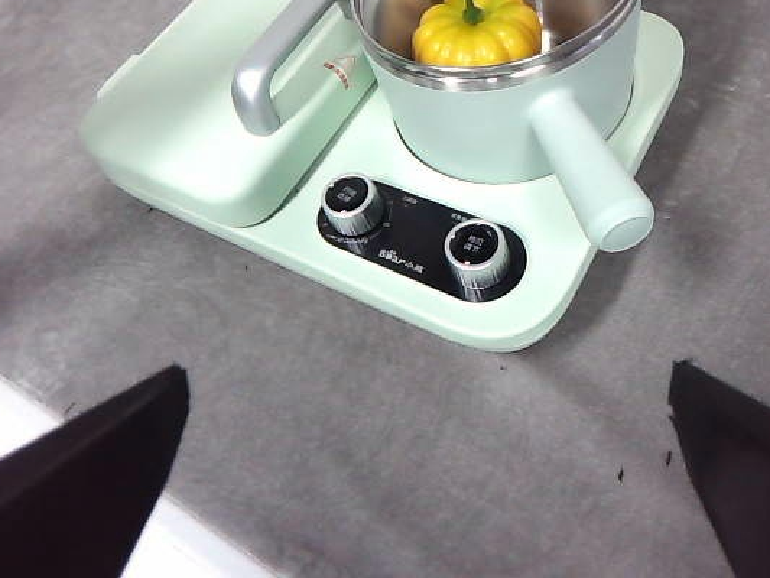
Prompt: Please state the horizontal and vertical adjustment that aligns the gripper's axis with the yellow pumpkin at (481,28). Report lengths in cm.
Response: 3.2 centimetres right and 4.3 centimetres up

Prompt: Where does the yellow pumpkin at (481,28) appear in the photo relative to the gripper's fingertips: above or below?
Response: above

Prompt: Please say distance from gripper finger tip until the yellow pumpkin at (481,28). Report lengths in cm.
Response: 30.5 centimetres

